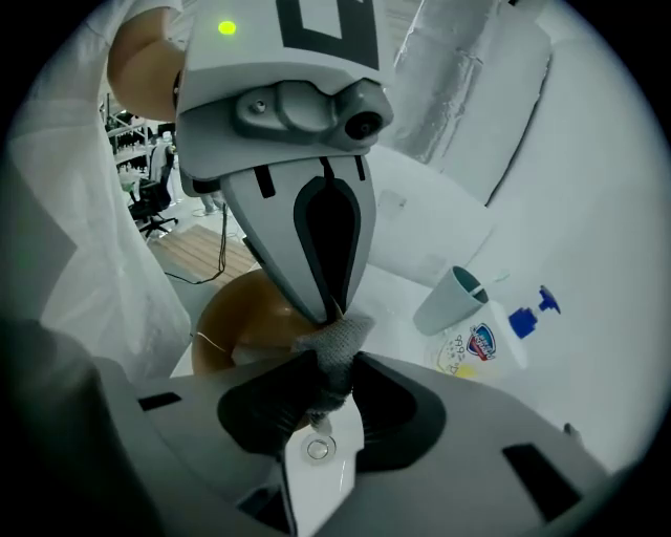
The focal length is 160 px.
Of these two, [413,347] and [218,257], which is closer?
[413,347]

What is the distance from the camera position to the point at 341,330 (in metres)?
0.09

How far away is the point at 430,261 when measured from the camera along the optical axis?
1.244 feet

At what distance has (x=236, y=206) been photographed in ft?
0.21

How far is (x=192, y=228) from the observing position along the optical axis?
4.747ft

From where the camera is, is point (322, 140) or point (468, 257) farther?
point (468, 257)

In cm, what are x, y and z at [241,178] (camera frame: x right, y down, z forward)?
(-4.4, -4.3, 6.2)

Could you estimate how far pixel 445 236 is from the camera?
33.5cm

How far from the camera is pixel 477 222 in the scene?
0.29 m

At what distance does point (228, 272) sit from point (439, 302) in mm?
1326

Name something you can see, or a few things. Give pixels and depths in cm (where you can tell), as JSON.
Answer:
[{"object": "brown bowl", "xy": [236, 316]}, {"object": "grey cloth", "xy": [333, 341], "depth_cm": 8.3}]

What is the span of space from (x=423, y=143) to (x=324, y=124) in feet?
1.29

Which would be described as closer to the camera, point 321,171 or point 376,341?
point 321,171

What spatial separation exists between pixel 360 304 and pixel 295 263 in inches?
8.40

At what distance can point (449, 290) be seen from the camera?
205 mm

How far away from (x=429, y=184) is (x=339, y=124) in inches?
12.60

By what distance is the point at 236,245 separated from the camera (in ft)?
4.31

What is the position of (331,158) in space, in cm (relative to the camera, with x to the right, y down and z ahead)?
(-0.2, -7.4, 9.2)
